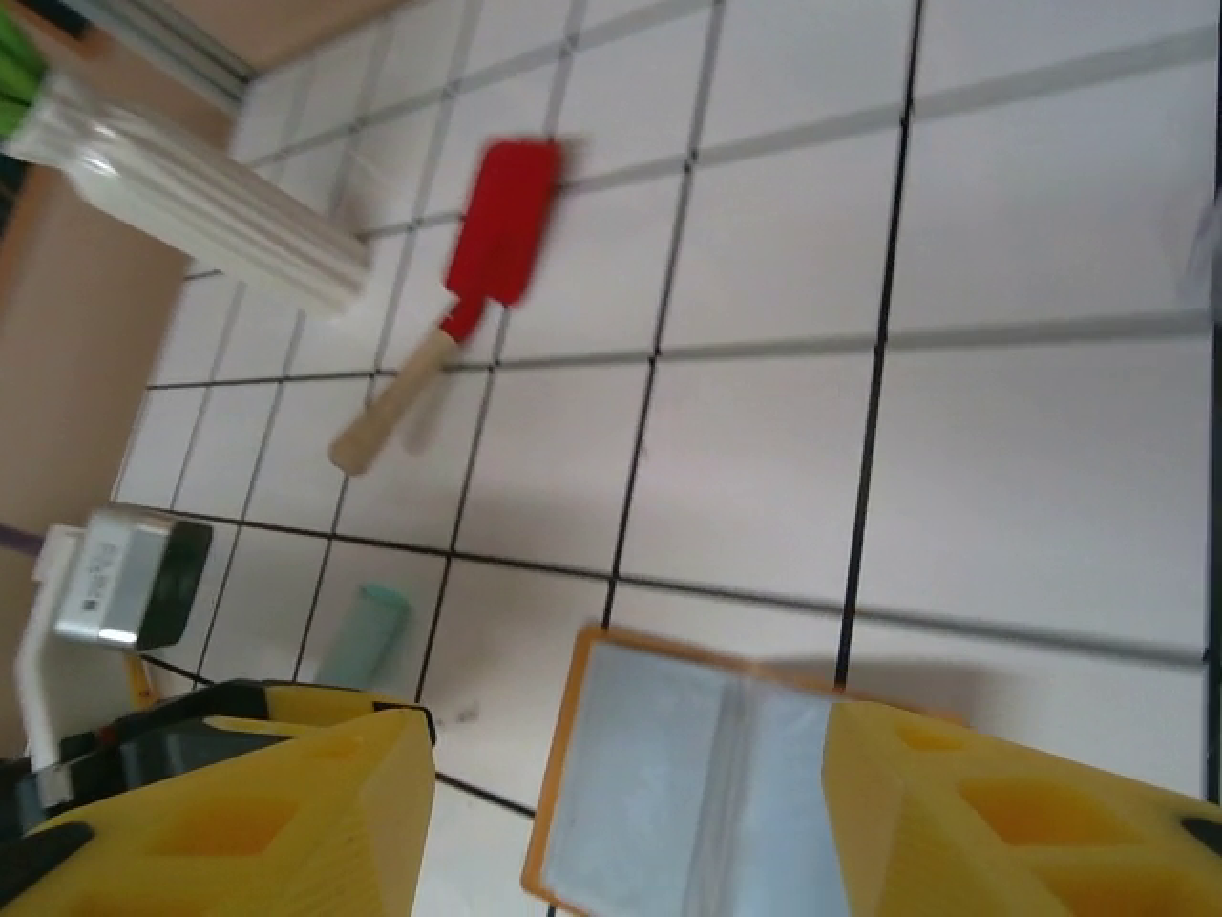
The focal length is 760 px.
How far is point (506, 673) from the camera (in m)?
0.335
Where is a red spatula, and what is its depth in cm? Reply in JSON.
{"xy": [520, 172], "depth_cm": 40.2}
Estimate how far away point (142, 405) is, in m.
0.630
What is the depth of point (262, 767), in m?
0.074
